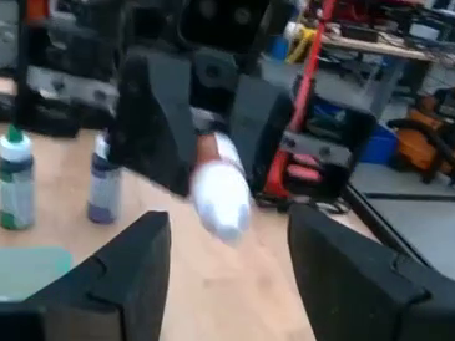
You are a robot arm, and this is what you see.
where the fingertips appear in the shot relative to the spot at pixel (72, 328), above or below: Above.
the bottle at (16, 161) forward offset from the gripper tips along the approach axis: 239 millimeters.
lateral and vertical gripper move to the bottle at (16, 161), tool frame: Left 168 millimeters, down 80 millimeters.
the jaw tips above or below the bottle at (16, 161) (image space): Below.
